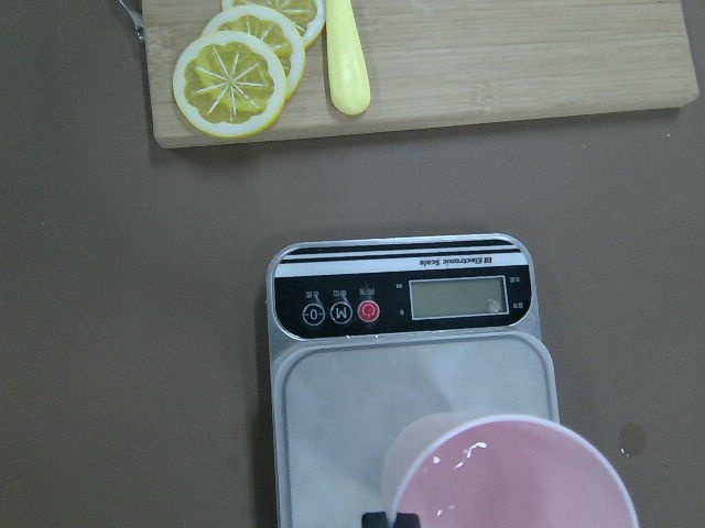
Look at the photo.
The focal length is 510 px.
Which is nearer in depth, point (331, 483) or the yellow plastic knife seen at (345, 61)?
The nearer one is point (331, 483).
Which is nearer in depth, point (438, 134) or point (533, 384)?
The nearer one is point (533, 384).
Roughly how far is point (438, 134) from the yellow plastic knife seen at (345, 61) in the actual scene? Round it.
That's roughly 7 centimetres.
